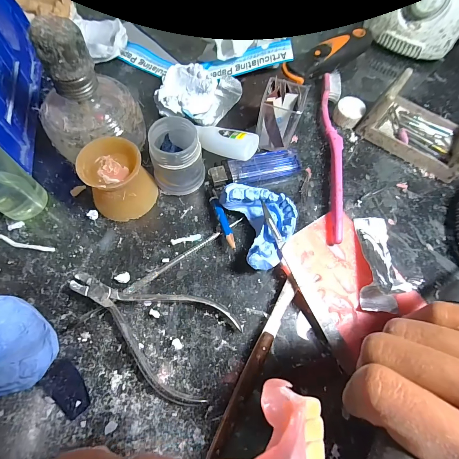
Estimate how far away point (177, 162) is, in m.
0.21
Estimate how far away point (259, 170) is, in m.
0.24
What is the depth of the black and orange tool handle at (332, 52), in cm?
30.2
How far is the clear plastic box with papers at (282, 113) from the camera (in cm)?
24.7
